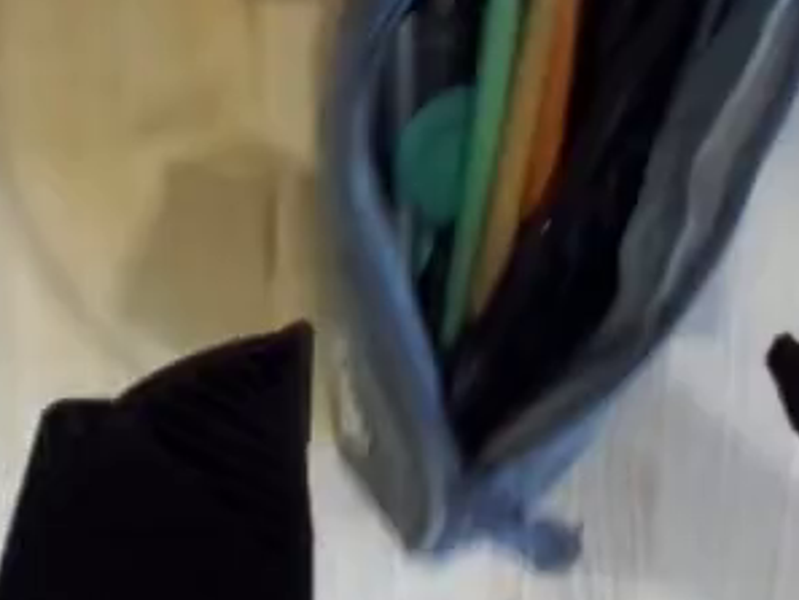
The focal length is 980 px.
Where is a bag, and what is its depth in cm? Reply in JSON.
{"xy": [582, 170], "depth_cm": 27.4}
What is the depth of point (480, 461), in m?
0.255
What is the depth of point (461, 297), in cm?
28.8
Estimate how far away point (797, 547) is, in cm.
35.0
